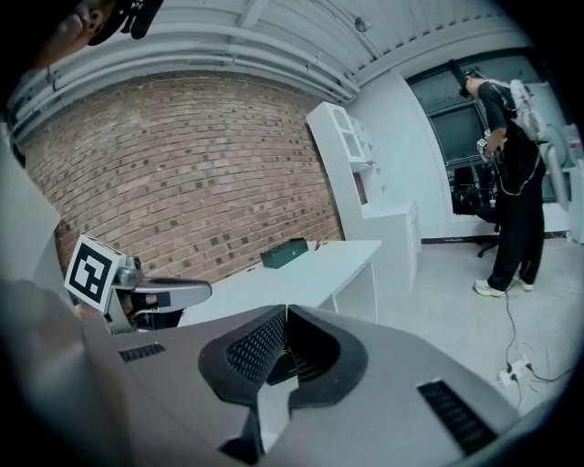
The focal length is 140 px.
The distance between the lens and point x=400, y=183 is 65.4 inches.
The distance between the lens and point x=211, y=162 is 29.4 inches.
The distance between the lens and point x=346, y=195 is 47.0 inches.
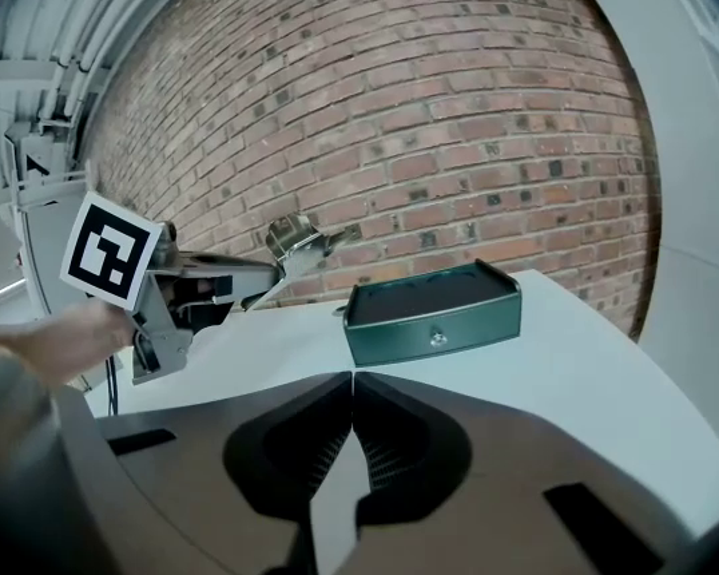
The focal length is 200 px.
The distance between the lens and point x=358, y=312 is 11.9 inches.
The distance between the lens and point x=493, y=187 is 15.2 inches.
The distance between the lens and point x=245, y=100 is 15.7 inches.
